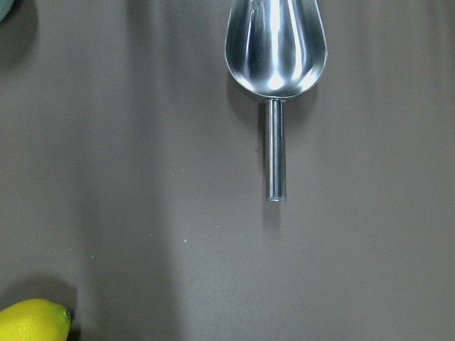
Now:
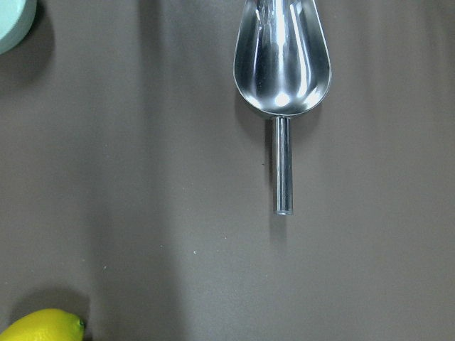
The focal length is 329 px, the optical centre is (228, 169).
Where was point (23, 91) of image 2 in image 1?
[5, 74]
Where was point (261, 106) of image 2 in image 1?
[254, 89]
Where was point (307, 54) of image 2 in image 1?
[302, 35]
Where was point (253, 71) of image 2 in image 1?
[246, 53]
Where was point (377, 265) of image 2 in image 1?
[373, 254]
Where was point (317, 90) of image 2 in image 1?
[312, 72]
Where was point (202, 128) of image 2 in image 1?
[193, 112]
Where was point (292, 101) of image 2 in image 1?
[286, 84]
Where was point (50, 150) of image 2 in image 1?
[34, 135]
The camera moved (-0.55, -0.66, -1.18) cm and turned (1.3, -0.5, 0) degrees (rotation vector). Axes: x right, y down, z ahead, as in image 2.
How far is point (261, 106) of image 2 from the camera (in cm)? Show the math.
Match in image 1: (254, 89)
Lens distortion: small
Corrected for the turn = (254, 89) rotated by (-1.3, 0.5, 0) degrees = (257, 97)
Parallax in y = 97 - 106 = -9 px, too small to triangulate
Depth by eye ~ 32.5 cm
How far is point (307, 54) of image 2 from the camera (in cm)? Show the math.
Match in image 1: (302, 35)
Lens distortion: small
Corrected for the turn = (302, 35) rotated by (-1.3, 0.5, 0) degrees = (304, 43)
Parallax in y = 43 - 54 = -11 px
Pixels from centre = 43 - 169 = -126 px
Depth = (focal length * move down - pixels from centre * move ahead) / parallax = (329 * (-0.66) - (-126) * (-1.18)) / (-11) = (-217.14 - 148.68) / (-11) = -365.82 / (-11) = 33.3 cm
